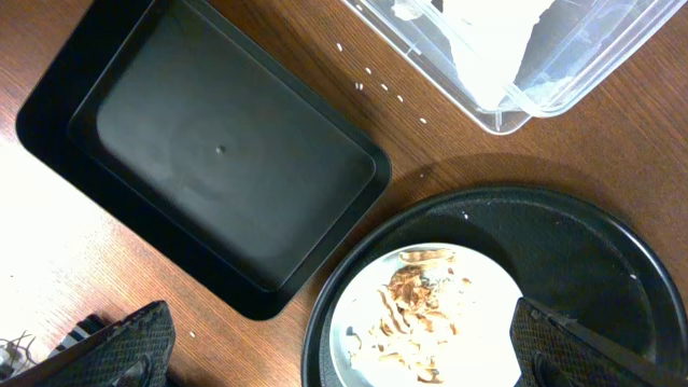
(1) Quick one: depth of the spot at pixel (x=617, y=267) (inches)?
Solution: 13.0 in.
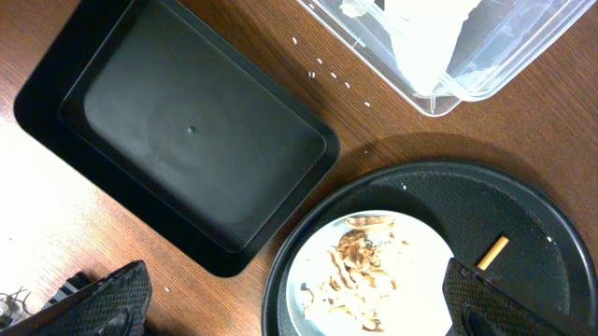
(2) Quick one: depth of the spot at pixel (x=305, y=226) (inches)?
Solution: 12.6 in.
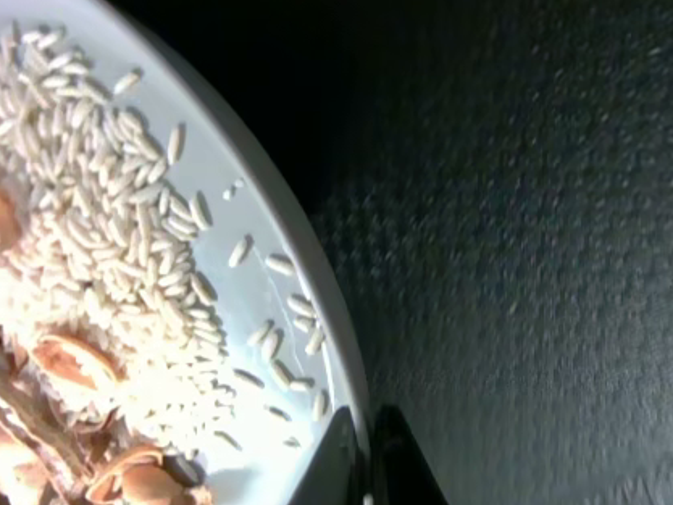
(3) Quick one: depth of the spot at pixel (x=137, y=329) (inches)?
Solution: 5.0 in.
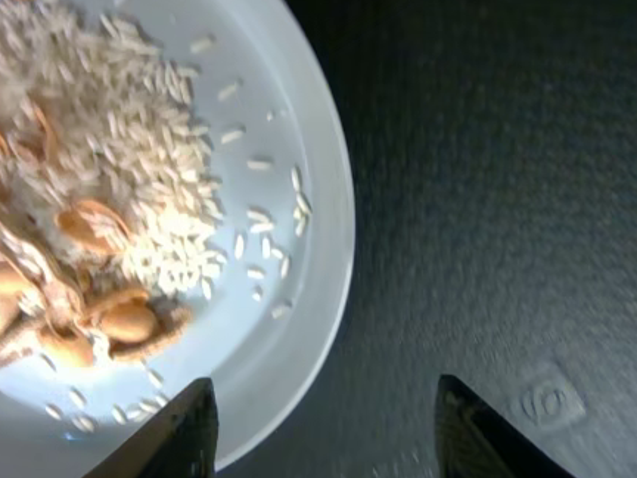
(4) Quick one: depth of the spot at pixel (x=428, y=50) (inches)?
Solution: 5.0 in.
